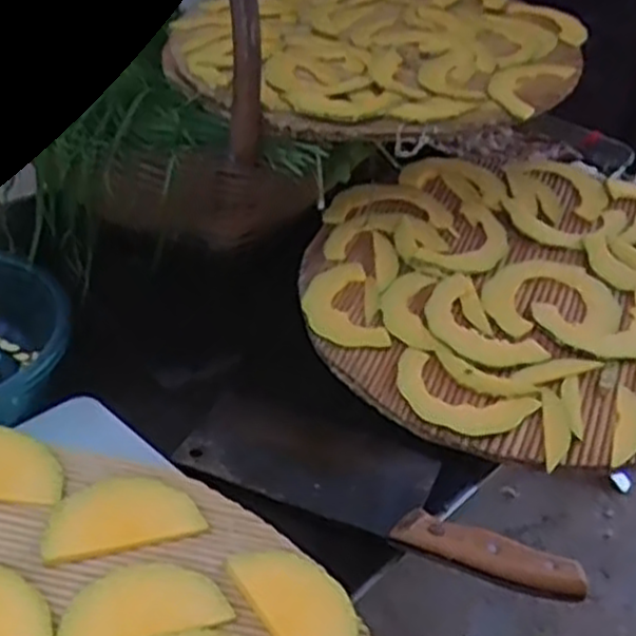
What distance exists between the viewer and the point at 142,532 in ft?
1.645

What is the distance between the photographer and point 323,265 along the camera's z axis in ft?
2.732

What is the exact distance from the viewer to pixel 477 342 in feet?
2.456

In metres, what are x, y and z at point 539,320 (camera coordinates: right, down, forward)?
(0.205, 0.002, 0.777)

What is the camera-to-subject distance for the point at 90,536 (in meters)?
0.494

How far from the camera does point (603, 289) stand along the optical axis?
0.815 meters

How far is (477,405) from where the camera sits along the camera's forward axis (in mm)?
705

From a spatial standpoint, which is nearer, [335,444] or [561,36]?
[335,444]

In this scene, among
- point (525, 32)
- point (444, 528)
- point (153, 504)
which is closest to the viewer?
point (153, 504)

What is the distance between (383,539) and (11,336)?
377 millimetres

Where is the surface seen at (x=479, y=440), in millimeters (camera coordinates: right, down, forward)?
(129, 98, 667)

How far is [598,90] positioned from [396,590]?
0.907 metres

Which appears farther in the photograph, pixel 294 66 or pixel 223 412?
pixel 294 66

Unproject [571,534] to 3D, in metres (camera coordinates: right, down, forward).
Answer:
(0.357, 0.305, 1.173)

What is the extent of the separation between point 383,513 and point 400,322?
0.216 metres

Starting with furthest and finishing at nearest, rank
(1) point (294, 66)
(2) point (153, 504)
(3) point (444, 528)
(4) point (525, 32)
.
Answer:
(4) point (525, 32) > (1) point (294, 66) > (3) point (444, 528) > (2) point (153, 504)

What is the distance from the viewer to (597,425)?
0.680 meters

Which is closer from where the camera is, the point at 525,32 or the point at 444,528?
the point at 444,528

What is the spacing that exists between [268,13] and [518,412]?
537 millimetres

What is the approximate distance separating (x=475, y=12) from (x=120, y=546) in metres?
0.749

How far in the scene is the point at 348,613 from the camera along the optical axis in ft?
1.584

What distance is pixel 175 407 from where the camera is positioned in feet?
2.273

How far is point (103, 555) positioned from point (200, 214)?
16.65 inches
